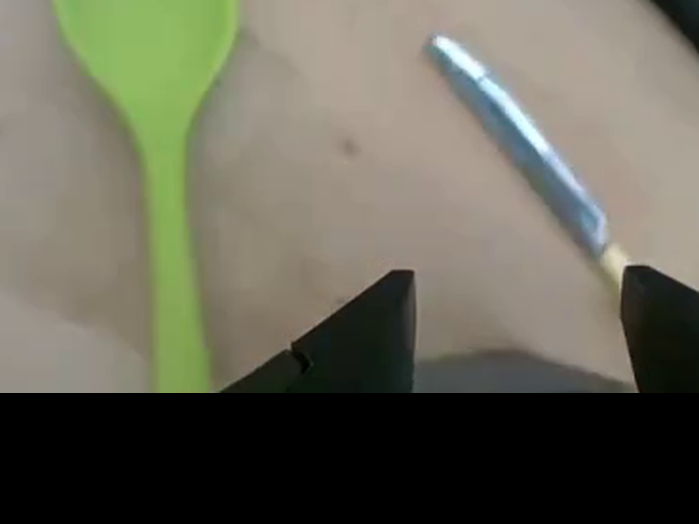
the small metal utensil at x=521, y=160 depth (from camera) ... 22.5 centimetres
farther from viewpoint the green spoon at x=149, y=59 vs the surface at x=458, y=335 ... the surface at x=458, y=335
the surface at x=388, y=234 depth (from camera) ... 21.4 centimetres
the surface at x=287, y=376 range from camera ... 6.9 centimetres
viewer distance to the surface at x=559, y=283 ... 23.8 centimetres
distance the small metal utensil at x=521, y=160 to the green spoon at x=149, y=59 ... 13.0 centimetres
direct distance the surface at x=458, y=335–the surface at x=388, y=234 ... 4.8 centimetres
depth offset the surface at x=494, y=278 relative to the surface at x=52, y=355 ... 4.2 centimetres
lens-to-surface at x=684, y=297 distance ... 8.3 centimetres
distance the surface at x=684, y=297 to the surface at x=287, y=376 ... 5.7 centimetres
